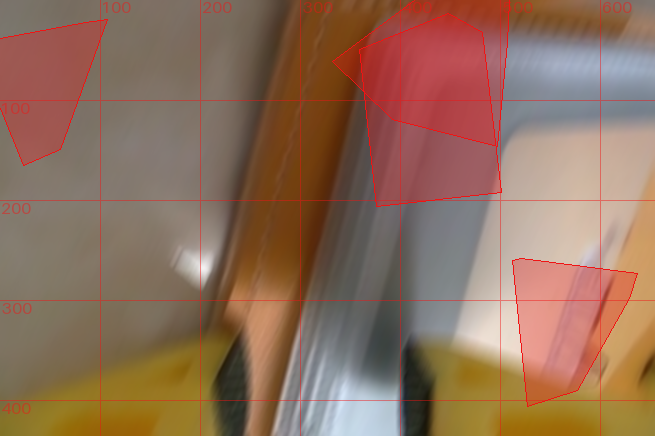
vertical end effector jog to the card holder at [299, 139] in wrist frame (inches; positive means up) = 1.4
